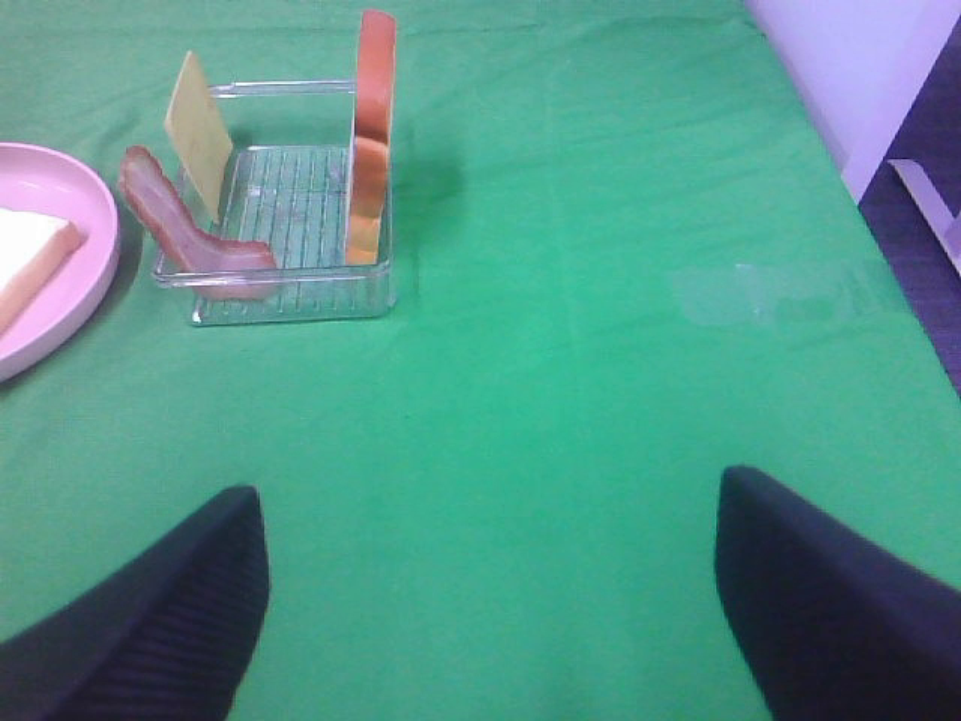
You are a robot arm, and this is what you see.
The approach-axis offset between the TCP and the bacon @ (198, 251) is 338 mm.
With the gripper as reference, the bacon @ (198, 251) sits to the left.
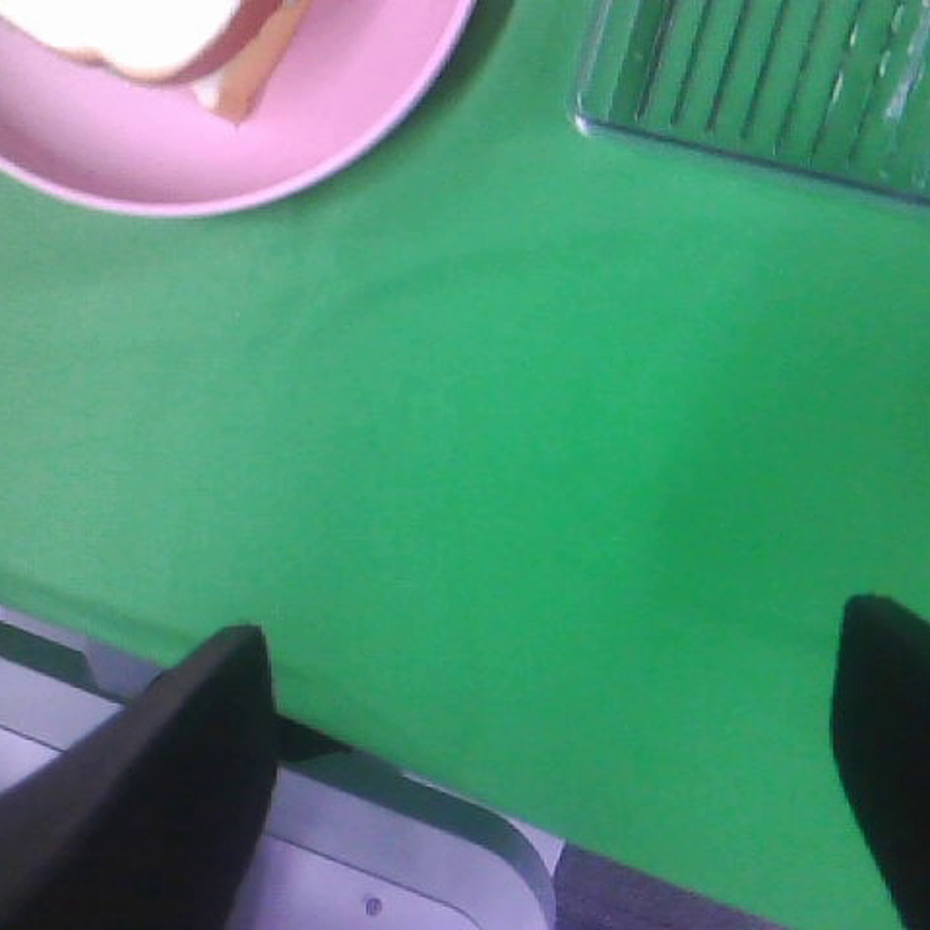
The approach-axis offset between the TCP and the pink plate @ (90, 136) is 231 mm.
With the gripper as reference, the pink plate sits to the left.
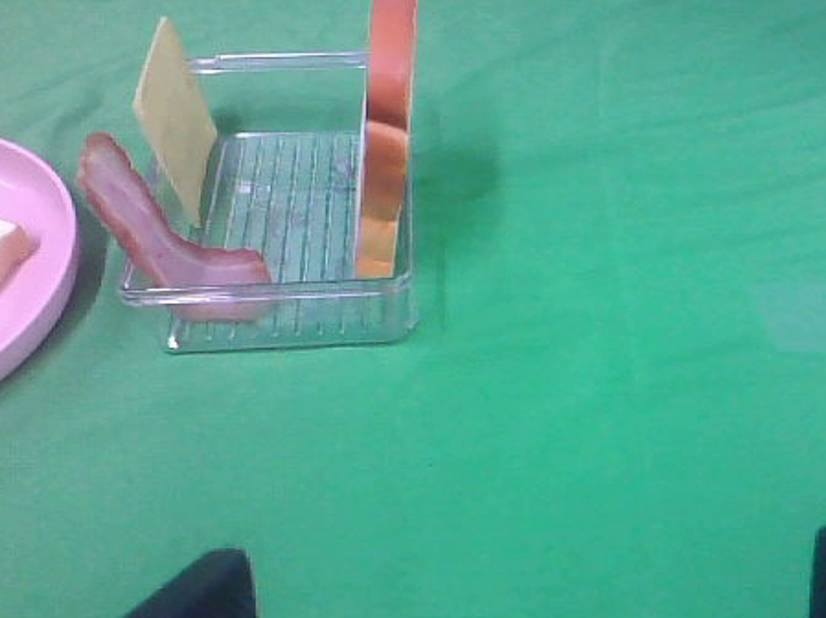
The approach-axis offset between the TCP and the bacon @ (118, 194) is 324 mm.
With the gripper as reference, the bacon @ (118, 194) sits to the left.
